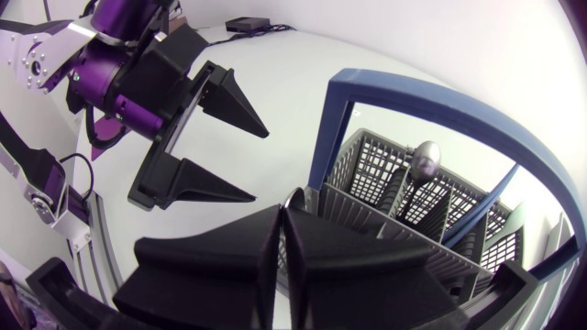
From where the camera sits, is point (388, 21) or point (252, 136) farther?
point (388, 21)

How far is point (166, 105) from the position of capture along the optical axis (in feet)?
0.444

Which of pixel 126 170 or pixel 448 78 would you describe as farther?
pixel 448 78

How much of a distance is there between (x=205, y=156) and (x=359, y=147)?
10.09 inches

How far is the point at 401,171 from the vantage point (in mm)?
171

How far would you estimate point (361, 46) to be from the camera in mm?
661

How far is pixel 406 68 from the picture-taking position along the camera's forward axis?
0.537 metres

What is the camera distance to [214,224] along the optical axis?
0.259 meters

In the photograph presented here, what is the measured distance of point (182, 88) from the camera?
0.497 ft

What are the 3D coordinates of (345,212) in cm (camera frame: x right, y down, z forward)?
(4.6, 4.4, 15.0)

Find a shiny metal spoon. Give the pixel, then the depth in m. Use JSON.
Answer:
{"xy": [425, 160], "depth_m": 0.151}

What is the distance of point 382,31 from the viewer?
0.562 metres

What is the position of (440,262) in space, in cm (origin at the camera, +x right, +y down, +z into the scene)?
(11.8, 8.2, 10.9)

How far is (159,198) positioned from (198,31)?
4.430 feet

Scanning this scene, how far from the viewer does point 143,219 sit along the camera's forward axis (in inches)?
10.37

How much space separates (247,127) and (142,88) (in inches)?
4.82

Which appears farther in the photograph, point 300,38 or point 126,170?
point 300,38

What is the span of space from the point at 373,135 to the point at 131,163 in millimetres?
436
